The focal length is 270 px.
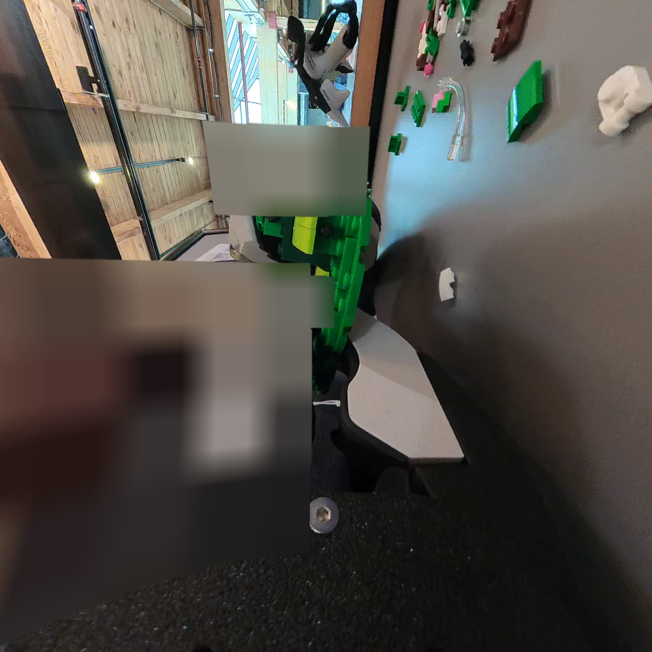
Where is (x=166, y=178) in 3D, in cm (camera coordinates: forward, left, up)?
(432.9, 252.3, 233.0)

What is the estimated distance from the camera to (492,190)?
119 mm

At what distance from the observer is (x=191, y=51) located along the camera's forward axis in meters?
4.677

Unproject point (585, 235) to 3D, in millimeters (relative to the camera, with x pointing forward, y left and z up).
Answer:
(74, -70, 24)

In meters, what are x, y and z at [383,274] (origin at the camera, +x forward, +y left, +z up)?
(0.333, -0.070, 0.062)

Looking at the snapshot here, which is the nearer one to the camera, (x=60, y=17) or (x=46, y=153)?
(x=46, y=153)

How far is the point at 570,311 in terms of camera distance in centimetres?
7.7

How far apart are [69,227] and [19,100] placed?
69.5 centimetres

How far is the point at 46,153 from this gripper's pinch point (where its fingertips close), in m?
2.517

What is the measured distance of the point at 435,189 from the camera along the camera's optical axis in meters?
0.185

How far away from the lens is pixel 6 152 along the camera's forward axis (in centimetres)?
168.4

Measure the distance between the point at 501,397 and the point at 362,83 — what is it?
52.7 cm

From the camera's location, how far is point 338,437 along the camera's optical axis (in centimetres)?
22.6

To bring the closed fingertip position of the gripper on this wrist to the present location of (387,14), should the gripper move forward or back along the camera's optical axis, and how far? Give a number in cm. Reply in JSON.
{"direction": "forward", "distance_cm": 26.5}

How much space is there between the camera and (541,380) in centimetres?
8.5

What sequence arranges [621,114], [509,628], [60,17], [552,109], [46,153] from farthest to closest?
[60,17], [46,153], [552,109], [621,114], [509,628]

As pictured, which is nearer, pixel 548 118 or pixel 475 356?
pixel 548 118

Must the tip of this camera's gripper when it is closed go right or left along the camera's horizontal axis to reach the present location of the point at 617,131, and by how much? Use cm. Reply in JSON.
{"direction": "right", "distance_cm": 6.9}

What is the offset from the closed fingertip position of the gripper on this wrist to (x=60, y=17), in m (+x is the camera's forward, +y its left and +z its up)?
(2.389, 2.454, 2.846)

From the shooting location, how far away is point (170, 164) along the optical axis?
172.57 inches

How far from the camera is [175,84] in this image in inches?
170.26

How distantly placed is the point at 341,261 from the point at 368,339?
1.17 inches

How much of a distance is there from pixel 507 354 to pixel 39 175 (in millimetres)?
2683

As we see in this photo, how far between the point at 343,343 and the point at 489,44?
16.1 cm

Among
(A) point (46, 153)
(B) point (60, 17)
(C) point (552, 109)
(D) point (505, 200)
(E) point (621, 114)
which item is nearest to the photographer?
(E) point (621, 114)

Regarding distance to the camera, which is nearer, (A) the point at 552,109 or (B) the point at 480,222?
(A) the point at 552,109

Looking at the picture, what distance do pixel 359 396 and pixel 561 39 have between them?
0.130 metres
